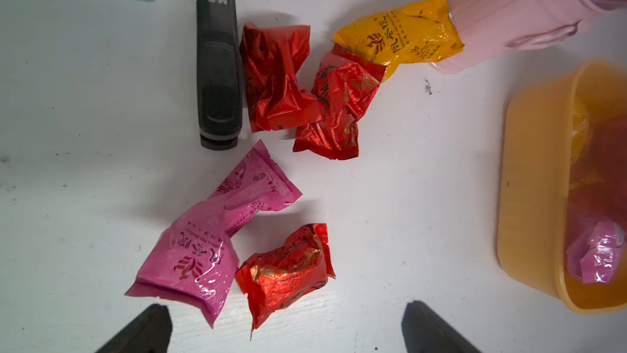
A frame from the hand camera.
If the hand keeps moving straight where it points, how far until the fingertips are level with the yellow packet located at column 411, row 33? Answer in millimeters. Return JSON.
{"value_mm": 169}
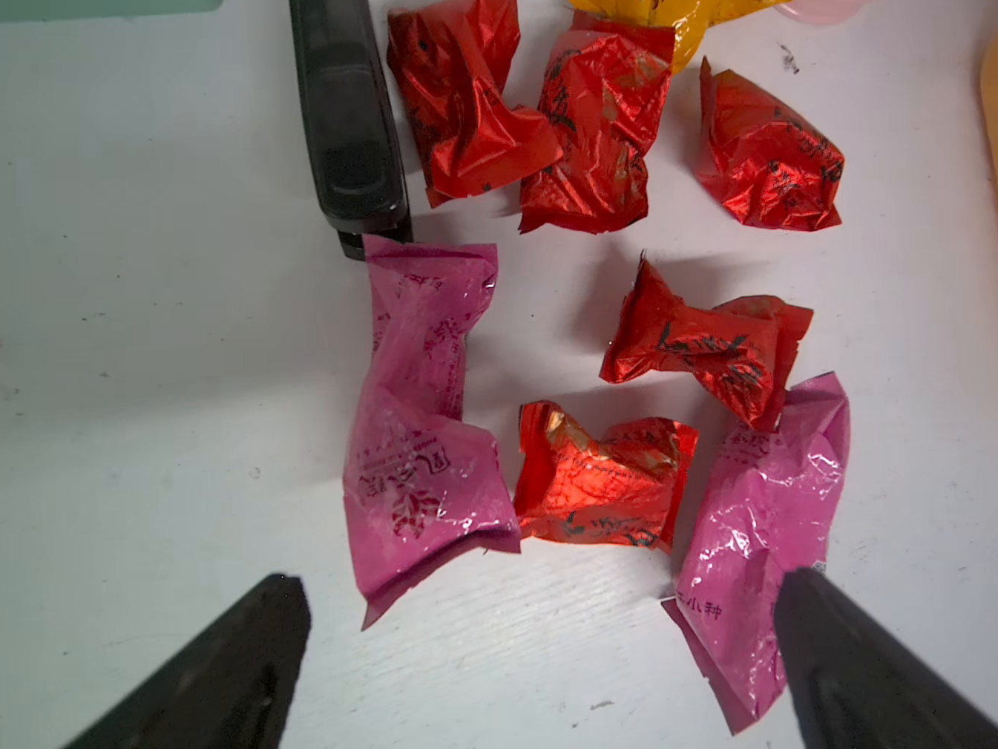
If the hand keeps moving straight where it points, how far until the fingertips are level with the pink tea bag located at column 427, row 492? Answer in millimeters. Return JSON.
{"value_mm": 48}
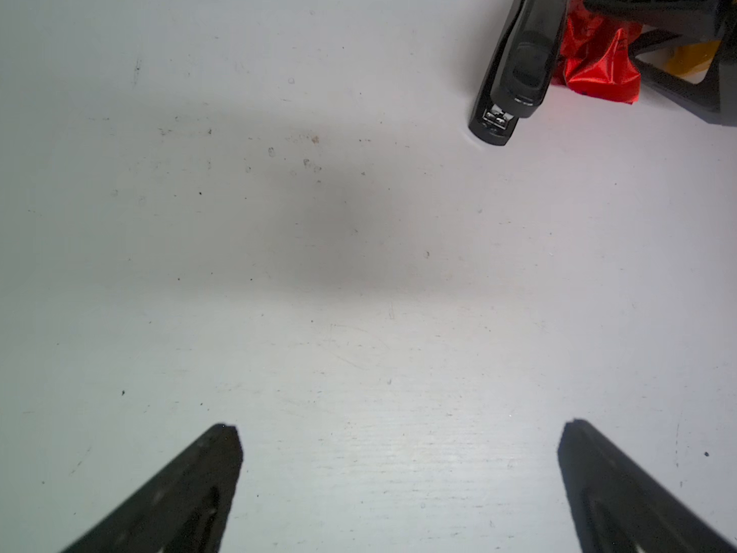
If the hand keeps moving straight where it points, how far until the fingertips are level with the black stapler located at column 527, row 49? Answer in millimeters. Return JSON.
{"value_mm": 162}
